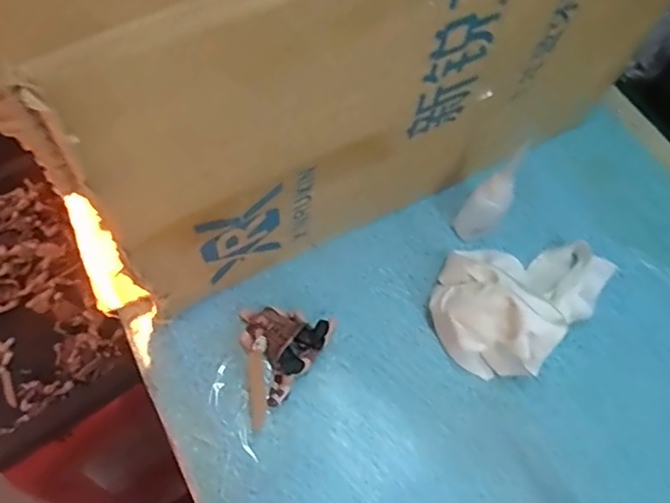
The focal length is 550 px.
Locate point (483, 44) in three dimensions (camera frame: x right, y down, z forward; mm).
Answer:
(72, -101, 266)

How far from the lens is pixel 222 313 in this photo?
0.363m

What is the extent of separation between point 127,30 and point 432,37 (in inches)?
5.22

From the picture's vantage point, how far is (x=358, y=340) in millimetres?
360

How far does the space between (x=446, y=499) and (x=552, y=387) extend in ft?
0.329

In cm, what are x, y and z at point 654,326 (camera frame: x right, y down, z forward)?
(22.0, 5.1, 37.7)

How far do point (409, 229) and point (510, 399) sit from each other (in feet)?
0.439

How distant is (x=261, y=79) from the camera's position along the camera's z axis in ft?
0.677

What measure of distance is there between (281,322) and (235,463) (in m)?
0.086

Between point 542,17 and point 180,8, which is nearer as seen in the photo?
point 180,8

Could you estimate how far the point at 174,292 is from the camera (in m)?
0.317

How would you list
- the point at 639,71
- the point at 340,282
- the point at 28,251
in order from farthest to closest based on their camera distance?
the point at 28,251 → the point at 639,71 → the point at 340,282

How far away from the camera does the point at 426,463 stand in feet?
1.077

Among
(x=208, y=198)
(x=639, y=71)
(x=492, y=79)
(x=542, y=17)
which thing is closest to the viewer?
(x=208, y=198)

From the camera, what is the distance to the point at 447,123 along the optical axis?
0.317 m

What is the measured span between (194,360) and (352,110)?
0.625 ft

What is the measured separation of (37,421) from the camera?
1.788ft

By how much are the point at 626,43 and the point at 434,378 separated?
0.837 feet

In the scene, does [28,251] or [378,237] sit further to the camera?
[28,251]

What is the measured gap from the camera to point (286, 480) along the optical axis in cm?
32.1

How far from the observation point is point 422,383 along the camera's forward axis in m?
0.350

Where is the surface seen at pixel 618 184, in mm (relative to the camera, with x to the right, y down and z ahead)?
(219, -52, 423)

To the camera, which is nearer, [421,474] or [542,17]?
[542,17]
